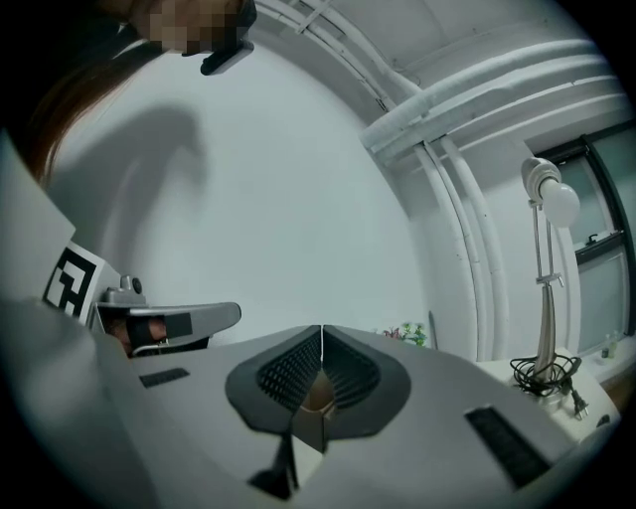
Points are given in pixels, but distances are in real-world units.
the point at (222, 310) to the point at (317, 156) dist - 55.6 centimeters
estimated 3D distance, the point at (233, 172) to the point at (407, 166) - 137.1 centimeters
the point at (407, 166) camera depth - 109.1 centimeters
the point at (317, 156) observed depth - 49.6 centimeters
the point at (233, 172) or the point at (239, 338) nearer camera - the point at (239, 338)
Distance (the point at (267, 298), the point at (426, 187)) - 134.5 centimeters
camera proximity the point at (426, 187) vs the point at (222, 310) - the point at (222, 310)
